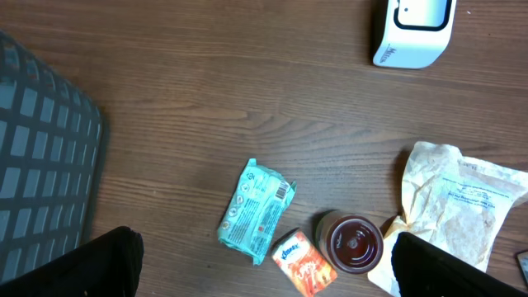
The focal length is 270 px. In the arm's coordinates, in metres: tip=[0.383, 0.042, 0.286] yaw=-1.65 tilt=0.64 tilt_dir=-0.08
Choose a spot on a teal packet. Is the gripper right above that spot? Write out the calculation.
Teal packet: pixel (262, 196)
Going straight down, the gripper lands at: (262, 211)
Gap right in the image ≈ 0.000 m
Gap up in the image ≈ 0.019 m
Image right, in the arm's axes = (cos(yaw), sin(yaw)) = (cos(-1.65), sin(-1.65)) = (-0.079, -0.997)
Image up, in the arm's axes = (-sin(yaw), cos(yaw)) = (0.997, -0.079)
Move = gap right × image right + gap up × image up = 0.000 × (-0.079, -0.997) + 0.019 × (0.997, -0.079) = (0.019, -0.002) m
Target = tip + move = (0.383, 0.042) + (0.019, -0.002) = (0.402, 0.040) m
Length of the move = √(0.019² + (-0.002)²) = 0.019 m
Lined up (within 0.02 m)? 0.019 < 0.02, so yes
